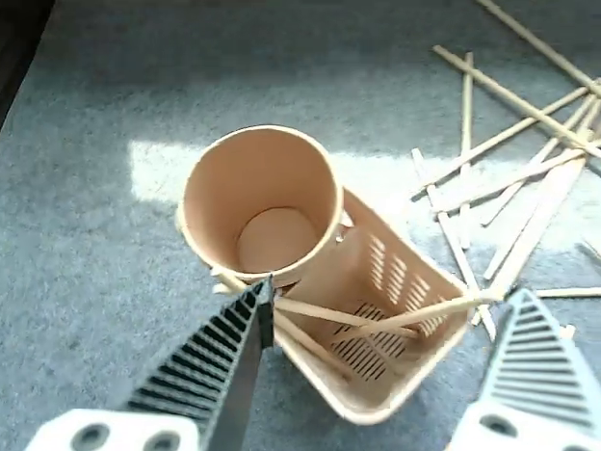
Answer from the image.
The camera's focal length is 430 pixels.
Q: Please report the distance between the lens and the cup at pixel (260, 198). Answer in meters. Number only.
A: 0.266
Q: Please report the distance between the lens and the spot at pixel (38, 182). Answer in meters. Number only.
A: 0.450
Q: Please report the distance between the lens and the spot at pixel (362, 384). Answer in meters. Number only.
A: 0.321
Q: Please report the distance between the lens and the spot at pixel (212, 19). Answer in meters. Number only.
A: 0.487
